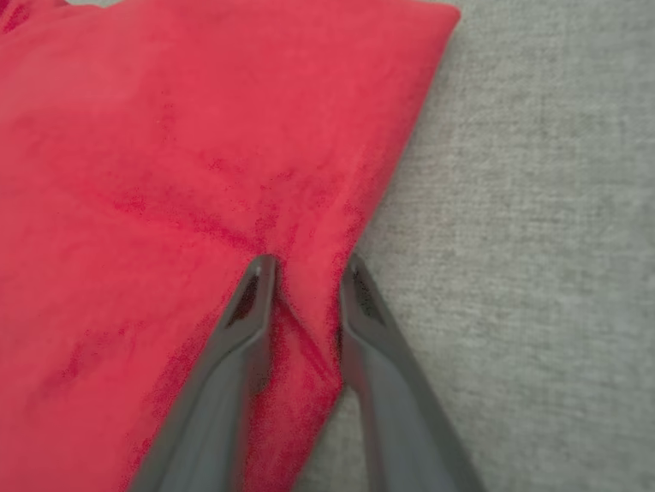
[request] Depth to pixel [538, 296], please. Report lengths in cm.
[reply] 8.5cm
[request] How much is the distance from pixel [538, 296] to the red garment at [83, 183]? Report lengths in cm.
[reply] 11.0cm
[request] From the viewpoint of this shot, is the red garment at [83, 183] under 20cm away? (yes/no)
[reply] yes
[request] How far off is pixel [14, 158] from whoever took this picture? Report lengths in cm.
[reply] 10.7cm
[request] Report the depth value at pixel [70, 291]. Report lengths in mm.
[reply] 96mm
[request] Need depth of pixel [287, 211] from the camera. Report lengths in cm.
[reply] 9.9cm
